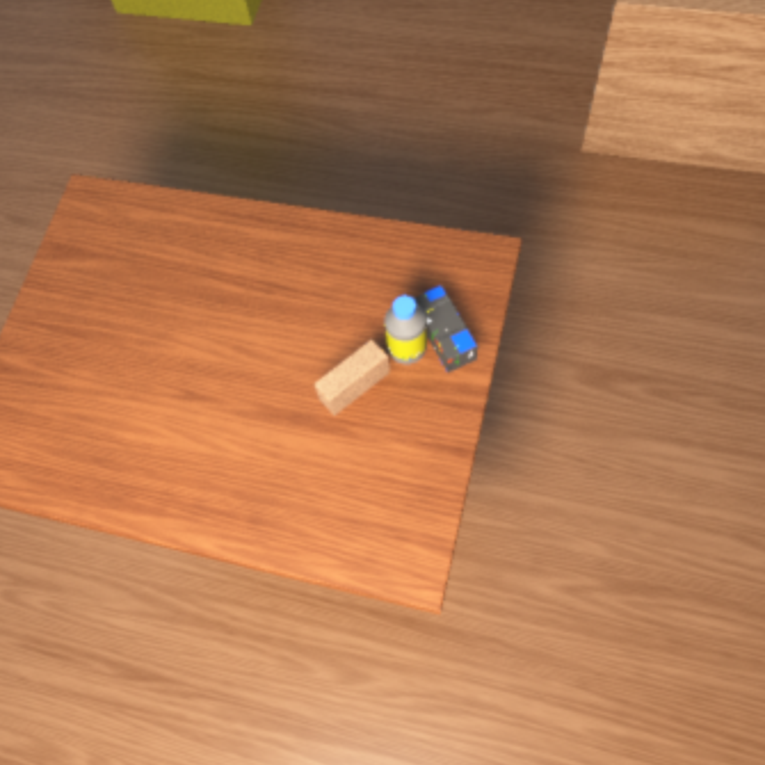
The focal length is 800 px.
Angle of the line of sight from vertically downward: 26 degrees
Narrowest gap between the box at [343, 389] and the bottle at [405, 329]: 0.7 in
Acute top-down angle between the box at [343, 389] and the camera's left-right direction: 40 degrees
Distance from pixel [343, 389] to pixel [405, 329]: 4.7 in
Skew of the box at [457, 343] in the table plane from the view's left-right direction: 65 degrees
